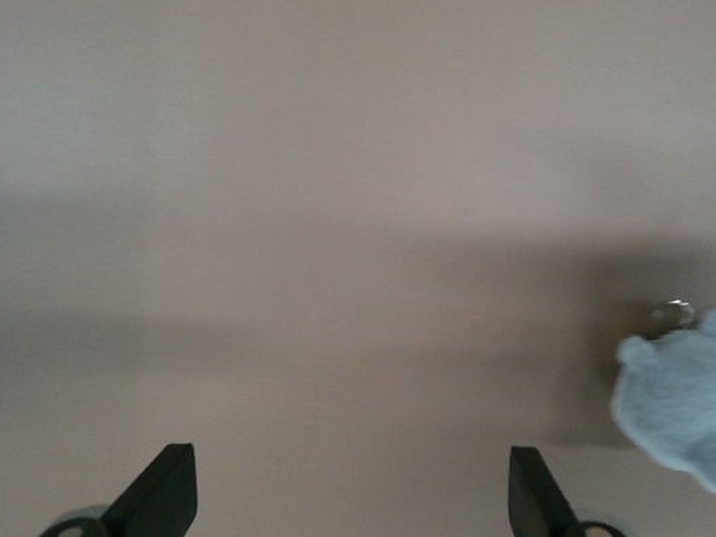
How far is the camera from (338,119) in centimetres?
33.7

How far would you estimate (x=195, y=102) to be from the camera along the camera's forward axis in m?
0.331

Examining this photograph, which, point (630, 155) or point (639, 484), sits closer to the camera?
point (630, 155)

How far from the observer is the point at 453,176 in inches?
13.62

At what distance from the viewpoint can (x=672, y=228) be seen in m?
0.359

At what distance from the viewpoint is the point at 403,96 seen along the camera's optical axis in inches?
13.28

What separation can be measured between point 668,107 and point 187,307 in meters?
0.346

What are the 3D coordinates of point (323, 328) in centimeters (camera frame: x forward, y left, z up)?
(35.5, 2.3, -4.0)

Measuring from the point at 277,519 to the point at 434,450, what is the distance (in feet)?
0.395

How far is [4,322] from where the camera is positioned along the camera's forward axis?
1.127ft

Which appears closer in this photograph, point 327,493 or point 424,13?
point 424,13

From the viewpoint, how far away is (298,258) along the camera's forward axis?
34.8 cm

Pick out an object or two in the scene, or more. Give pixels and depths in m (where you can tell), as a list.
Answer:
- little metal ring (674, 311)
- toy (690, 400): 0.309 m

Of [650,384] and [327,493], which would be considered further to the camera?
[327,493]

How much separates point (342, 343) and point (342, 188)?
0.103 meters

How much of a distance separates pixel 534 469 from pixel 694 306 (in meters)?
0.310

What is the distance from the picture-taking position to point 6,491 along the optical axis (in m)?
0.359

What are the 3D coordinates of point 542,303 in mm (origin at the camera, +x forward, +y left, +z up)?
(361, -128, -24)
